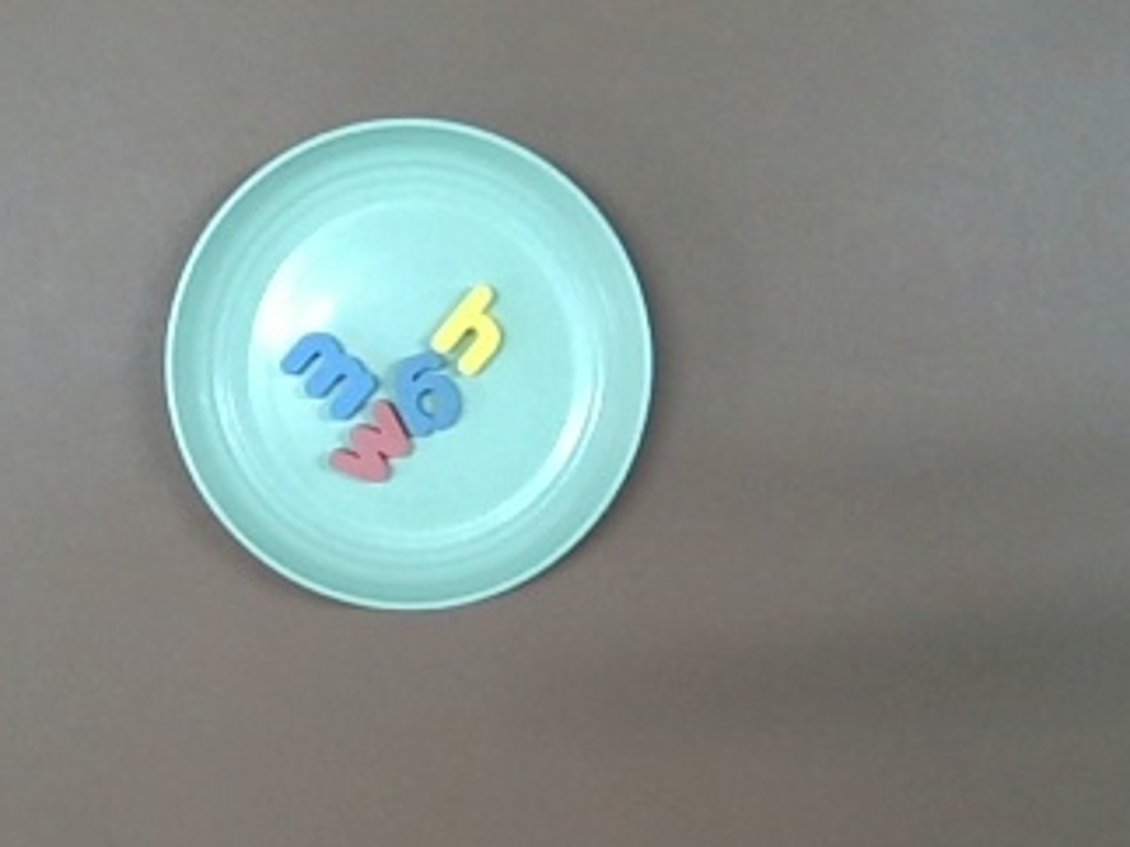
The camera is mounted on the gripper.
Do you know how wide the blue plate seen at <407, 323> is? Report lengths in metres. The blue plate seen at <407, 323>: about 0.199 m.
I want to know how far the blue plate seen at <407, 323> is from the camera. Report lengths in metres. Maybe 0.573 m.
